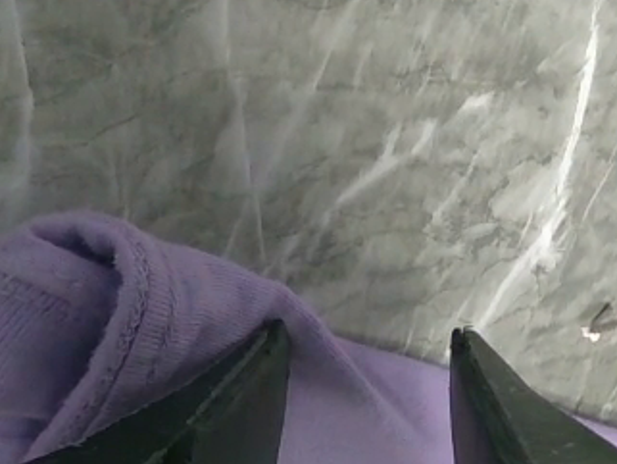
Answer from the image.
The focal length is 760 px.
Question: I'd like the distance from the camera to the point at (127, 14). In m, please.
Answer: Maybe 0.121 m.

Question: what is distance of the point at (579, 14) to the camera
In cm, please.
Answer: 16.5 cm or so.

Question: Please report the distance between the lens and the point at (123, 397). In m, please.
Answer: 0.115 m from the camera.

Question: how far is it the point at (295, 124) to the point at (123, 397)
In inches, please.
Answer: About 2.3 in, straight-line.

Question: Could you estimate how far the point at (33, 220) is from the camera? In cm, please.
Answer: It's 11.6 cm away.

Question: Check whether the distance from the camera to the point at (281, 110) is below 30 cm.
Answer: Yes.

